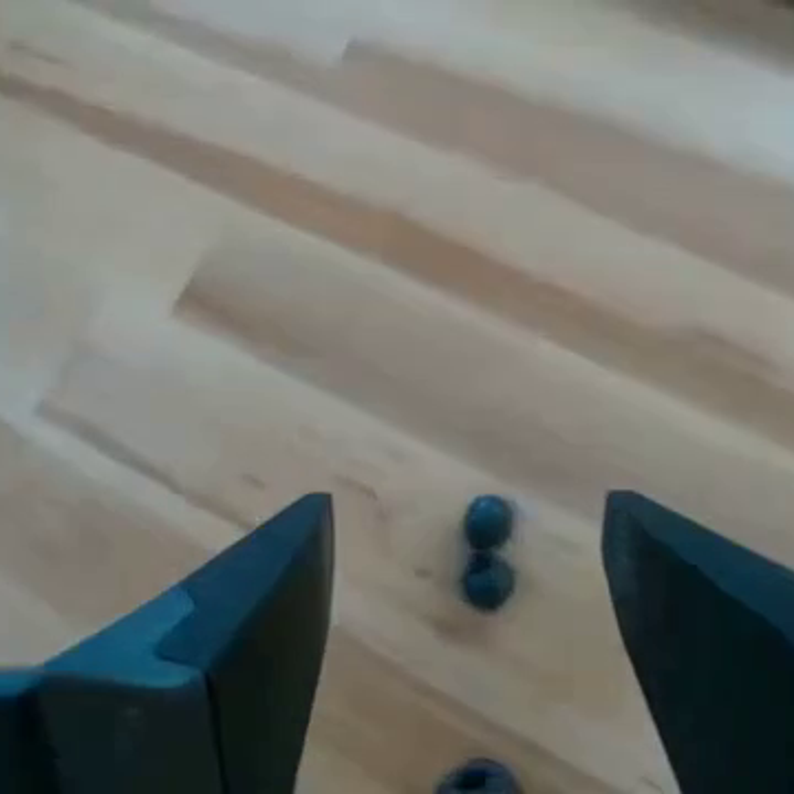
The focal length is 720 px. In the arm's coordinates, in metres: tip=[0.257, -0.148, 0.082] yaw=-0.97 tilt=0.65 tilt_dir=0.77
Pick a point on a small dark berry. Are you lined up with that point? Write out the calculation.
Small dark berry: at (488, 581)
Going straight down, the gripper lands at: (490, 559)
Offset right in the image ≈ 0.000 m
Offset up in the image ≈ -0.006 m
Image right, in the arm's axes = (cos(yaw), sin(yaw)) = (cos(-0.97), sin(-0.97)) = (0.565, -0.825)
Image up, in the arm's axes = (-sin(yaw), cos(yaw)) = (0.825, 0.565)
Move = offset right × image right + offset up × image up = 0.000 × (0.565, -0.825) + (-0.006) × (0.825, 0.565) = (-0.005, -0.003) m
Goal = tip + move = (0.257, -0.148) + (-0.005, -0.003) = (0.252, -0.151) m
Distance to move = √((-0.005)² + (-0.003)²) = 0.006 m
Lined up (within 0.02 m)? 0.006 < 0.02, so yes
